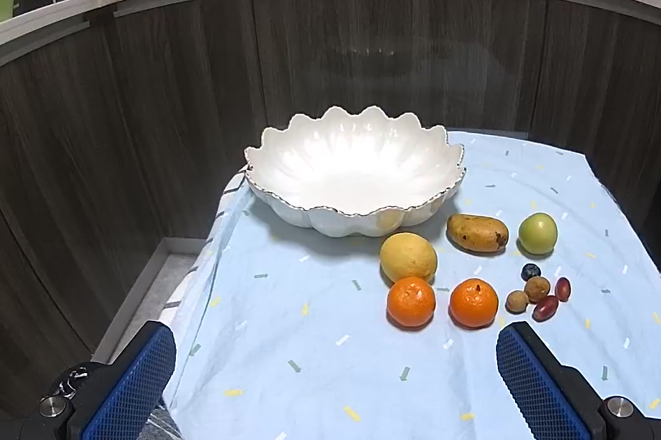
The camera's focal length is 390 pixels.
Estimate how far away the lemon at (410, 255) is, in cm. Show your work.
Physical size ≈ 5.6 cm
Edge pixels: (380, 257), (436, 255)
Size in pixels = √((436 − 380)² + (257 − 255)²) = 56 px
Depth = focal length × physical size / size in pixels = 390 × 5.6 / 56 = 39.0 cm
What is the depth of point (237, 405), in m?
0.286
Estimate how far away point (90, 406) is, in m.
0.065
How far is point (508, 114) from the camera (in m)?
0.764
